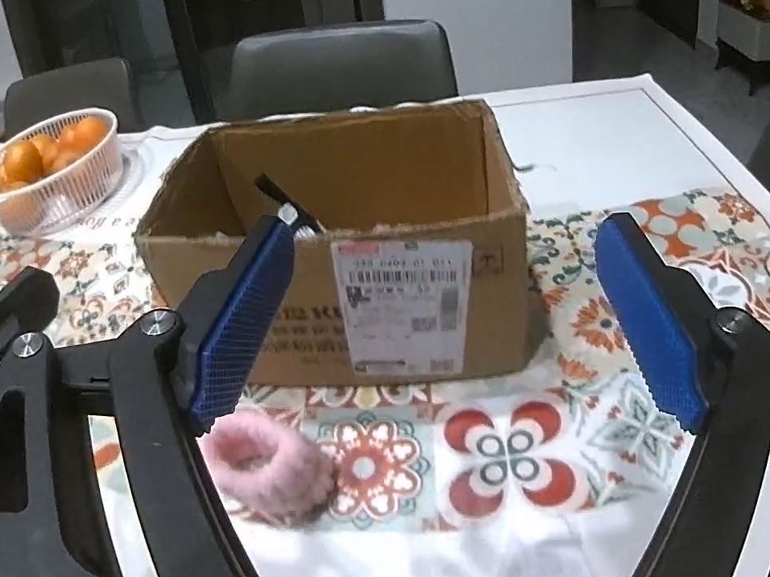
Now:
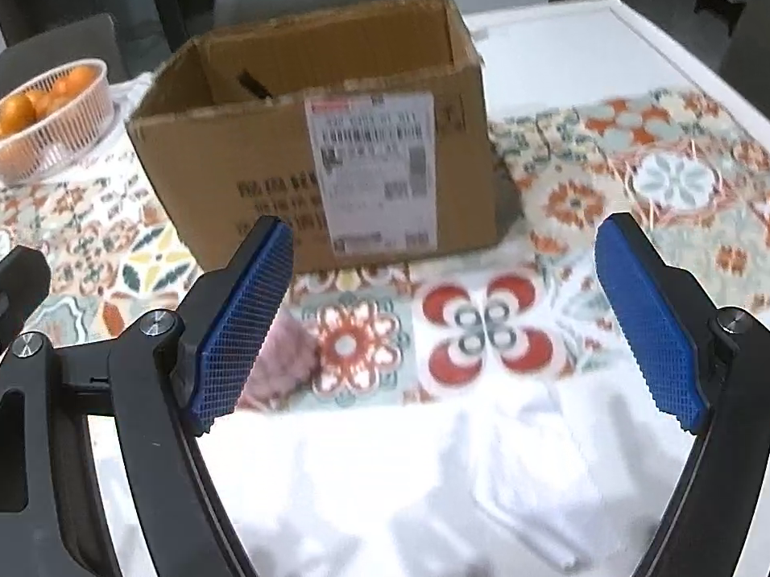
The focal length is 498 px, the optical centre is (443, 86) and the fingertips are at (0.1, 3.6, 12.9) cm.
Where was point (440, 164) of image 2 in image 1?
[472, 302]
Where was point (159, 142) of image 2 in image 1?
[168, 261]
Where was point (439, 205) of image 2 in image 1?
[467, 336]
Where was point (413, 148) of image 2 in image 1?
[446, 290]
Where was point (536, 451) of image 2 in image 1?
out of view
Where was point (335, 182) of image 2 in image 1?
[360, 315]
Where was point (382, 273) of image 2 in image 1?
[403, 392]
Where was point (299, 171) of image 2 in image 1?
[321, 304]
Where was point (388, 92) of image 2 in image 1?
[423, 238]
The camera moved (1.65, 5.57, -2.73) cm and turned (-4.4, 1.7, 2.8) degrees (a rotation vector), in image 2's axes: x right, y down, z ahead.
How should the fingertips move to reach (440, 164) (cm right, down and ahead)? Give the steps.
Same point in image 1: (472, 302)
Lens distortion: too large to triangulate
Estimated depth: about 30.3 cm
Right of the camera = (x - centre x) * depth / focal length = (440 - 443) * 30.3 / 498 = -0.2 cm
Down from the camera = (y - centre y) * depth / focal length = (164 - 86) * 30.3 / 498 = 4.7 cm
Offset = (right, down, depth) - fingertips = (-0.2, 4.7, 30.3) - (0.1, 3.6, 12.9) = (-0.3, 1.1, 17.4) cm
Would closing now pinch that exact spot? no
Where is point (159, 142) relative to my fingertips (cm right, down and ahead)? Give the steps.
Same point in image 1: (168, 261)
Lens distortion: too large to triangulate
Estimated depth: about 27.5 cm
Right of the camera: about -17.8 cm
Down from the camera: about 3.5 cm
Offset = (right, down, depth) - fingertips = (-17.8, 3.5, 27.5) - (0.1, 3.6, 12.9) = (-17.9, -0.1, 14.6) cm
Would closing now pinch that exact spot? no
